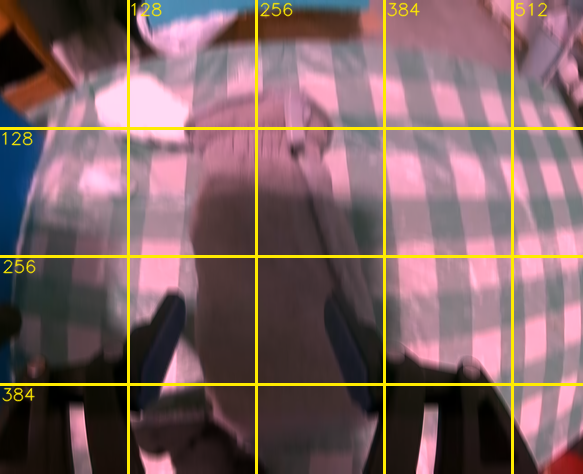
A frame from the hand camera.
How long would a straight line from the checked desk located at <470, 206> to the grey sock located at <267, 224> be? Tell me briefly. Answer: Best guess: 164 millimetres.
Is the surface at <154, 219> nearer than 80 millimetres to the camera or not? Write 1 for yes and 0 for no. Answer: 0
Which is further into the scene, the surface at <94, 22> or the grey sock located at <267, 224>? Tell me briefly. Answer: It's the surface at <94, 22>.
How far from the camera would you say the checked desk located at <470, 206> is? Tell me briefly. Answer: The camera is 189 millimetres from the checked desk located at <470, 206>.
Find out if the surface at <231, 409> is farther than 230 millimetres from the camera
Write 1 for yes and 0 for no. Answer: 0
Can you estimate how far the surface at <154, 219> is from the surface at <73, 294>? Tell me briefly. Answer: About 89 millimetres, straight-line.
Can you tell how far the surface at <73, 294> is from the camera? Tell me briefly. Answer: Roughly 160 millimetres.
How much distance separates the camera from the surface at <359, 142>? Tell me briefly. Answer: Looks like 200 millimetres.
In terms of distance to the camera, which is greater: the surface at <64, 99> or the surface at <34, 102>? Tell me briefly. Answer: Farther: the surface at <34, 102>
